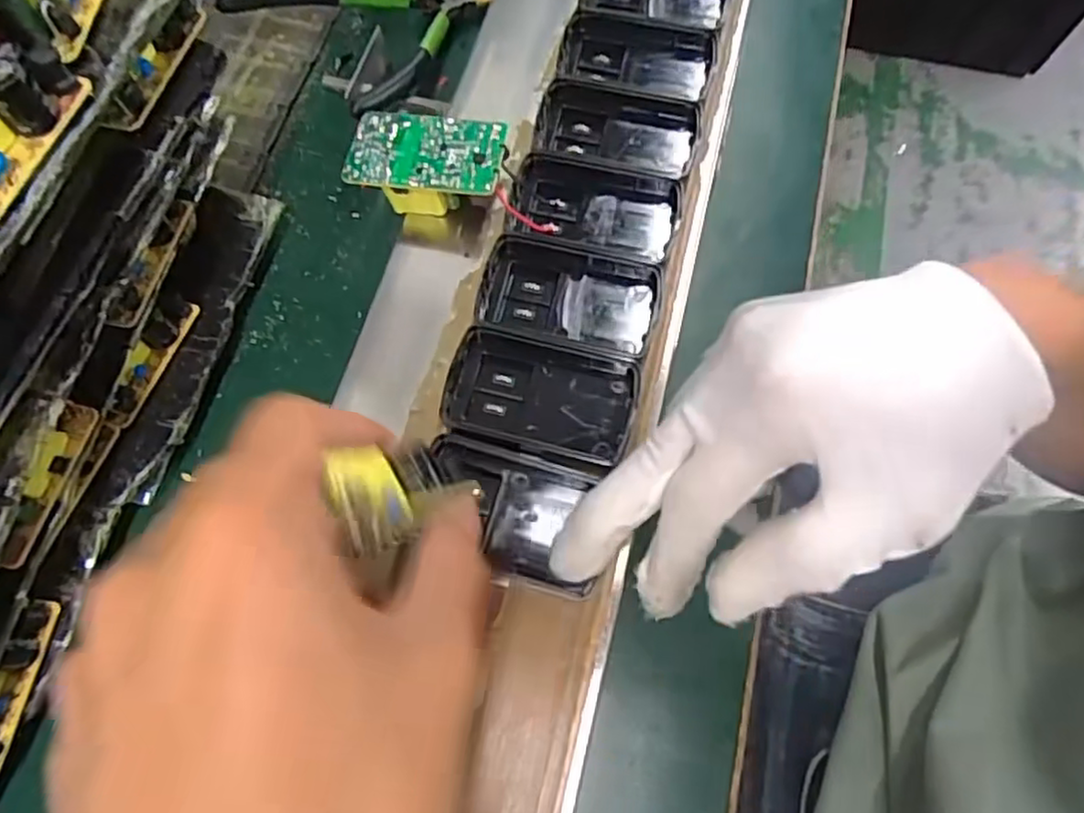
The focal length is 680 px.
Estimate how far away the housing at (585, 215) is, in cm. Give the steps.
Endpoints: (512, 189), (676, 224)
Physical size ≈ 7.1 cm
Apparent size = √((676 − 512)² + (224 − 189)²) = 168 px
Depth = focal length × physical size ÷ apparent size = 680 × 7.1 ÷ 168 = 28.7 cm
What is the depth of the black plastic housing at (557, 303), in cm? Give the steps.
Endpoints: (483, 275), (654, 315)
Physical size ≈ 7.1 cm
Apparent size = √((654 − 483)² + (315 − 275)²) = 176 px
Depth = focal length × physical size ÷ apparent size = 680 × 7.1 ÷ 176 = 27.4 cm
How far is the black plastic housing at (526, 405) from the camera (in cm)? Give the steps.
Endpoints: (449, 372), (631, 419)
Physical size ≈ 7.2 cm
Apparent size = √((631 − 449)² + (419 − 372)²) = 188 px
Depth = focal length × physical size ÷ apparent size = 680 × 7.2 ÷ 188 = 26.0 cm
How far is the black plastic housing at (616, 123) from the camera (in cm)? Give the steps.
Endpoints: (540, 110), (695, 143)
Physical size ≈ 7.1 cm
Apparent size = √((695 − 540)² + (143 − 110)²) = 158 px
Depth = focal length × physical size ÷ apparent size = 680 × 7.1 ÷ 158 = 30.6 cm
